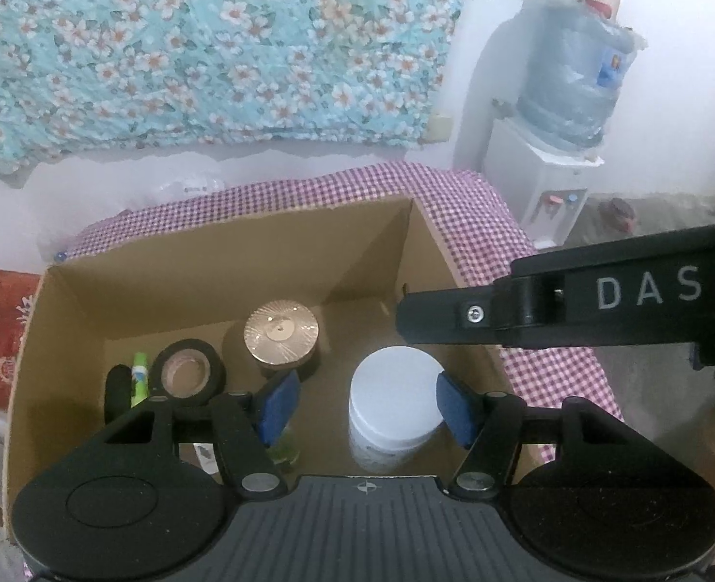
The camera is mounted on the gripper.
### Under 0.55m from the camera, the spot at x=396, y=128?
nope

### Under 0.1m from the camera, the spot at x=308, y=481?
yep

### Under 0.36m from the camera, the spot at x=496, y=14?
nope

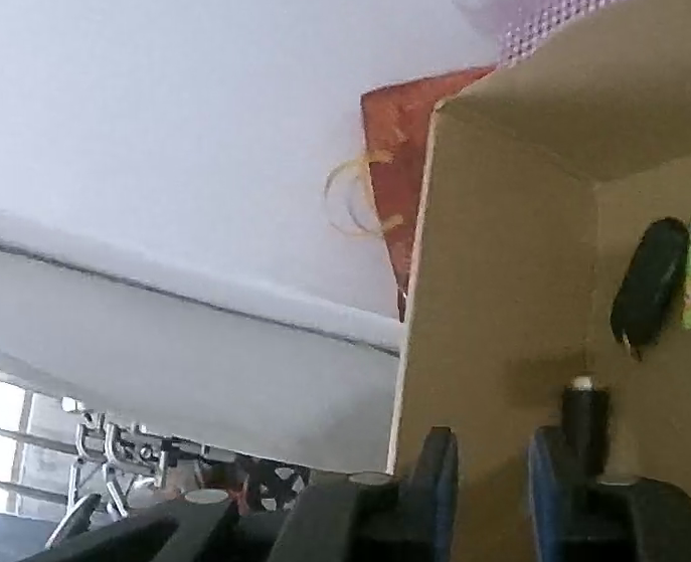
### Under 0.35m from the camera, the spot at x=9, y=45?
nope

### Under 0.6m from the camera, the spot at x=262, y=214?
nope

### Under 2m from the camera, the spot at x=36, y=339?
yep

